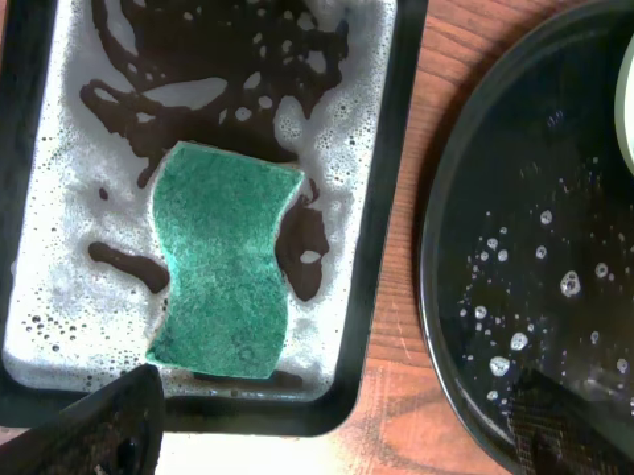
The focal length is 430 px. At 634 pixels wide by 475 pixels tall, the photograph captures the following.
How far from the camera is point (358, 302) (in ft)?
0.856

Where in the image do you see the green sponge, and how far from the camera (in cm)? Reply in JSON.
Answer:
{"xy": [225, 257], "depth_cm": 22.3}

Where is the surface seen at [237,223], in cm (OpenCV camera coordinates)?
(-4.1, -0.7, 22.3)

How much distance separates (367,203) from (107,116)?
0.149m

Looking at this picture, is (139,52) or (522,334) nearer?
(139,52)

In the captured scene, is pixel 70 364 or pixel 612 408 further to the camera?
pixel 612 408

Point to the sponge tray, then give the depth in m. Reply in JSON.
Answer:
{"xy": [377, 264], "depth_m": 0.256}

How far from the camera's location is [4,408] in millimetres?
212

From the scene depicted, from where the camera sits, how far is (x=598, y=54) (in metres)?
0.288

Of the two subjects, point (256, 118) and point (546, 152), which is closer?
point (256, 118)

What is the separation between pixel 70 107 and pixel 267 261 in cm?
12.5

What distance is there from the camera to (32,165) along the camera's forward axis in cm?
21.7

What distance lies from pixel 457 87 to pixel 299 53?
10.6 cm

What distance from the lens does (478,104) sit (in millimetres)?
266

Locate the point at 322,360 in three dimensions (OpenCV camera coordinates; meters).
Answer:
(0.004, 0.075, 0.262)

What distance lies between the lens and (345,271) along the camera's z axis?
26.1 cm

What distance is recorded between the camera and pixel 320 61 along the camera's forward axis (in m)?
0.246

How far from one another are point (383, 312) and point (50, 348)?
0.187m

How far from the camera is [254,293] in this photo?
8.98 inches
